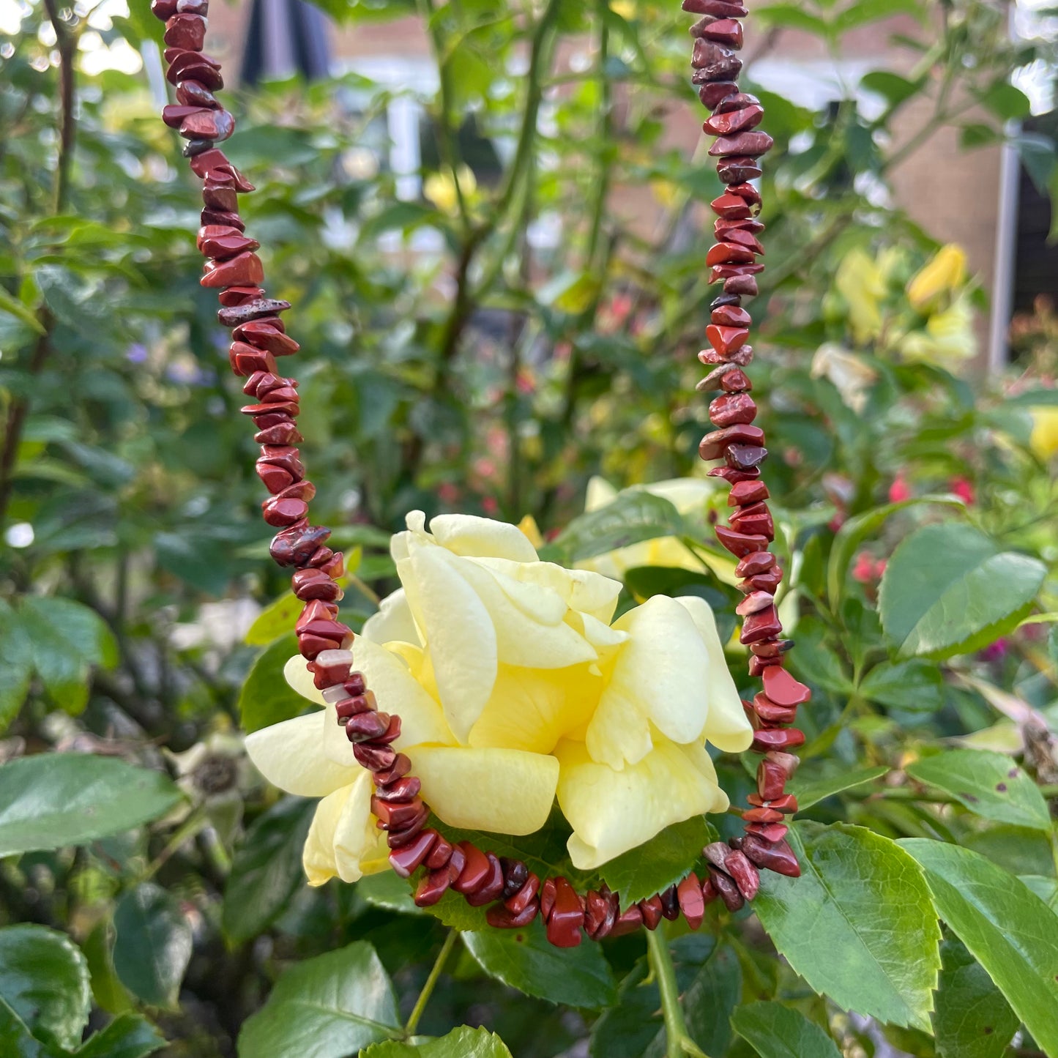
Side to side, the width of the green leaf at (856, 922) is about 2.7 cm.
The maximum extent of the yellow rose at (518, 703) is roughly 8.4 cm.
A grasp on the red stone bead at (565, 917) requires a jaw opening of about 0.6 cm.
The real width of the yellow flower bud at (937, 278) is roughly 1.8 cm.
